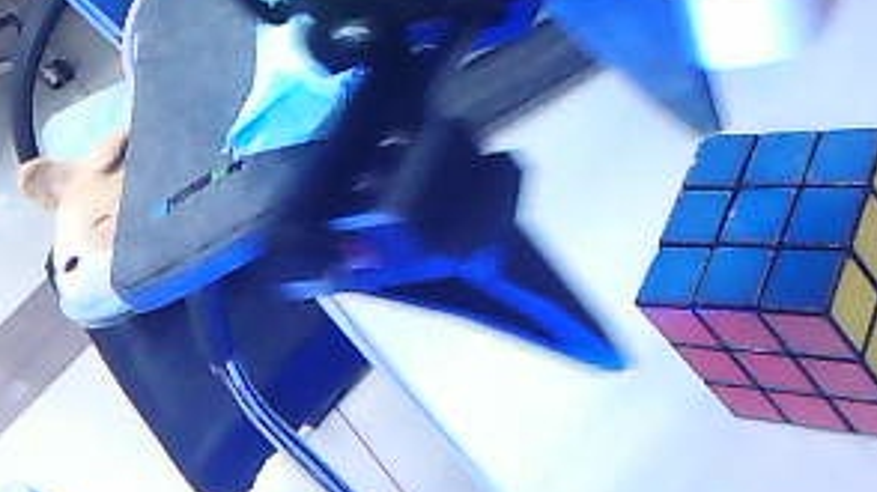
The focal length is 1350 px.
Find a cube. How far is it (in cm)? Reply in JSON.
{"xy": [812, 275], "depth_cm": 32.8}
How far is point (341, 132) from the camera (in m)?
0.268
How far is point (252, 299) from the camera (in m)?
1.140
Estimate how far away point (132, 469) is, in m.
2.005
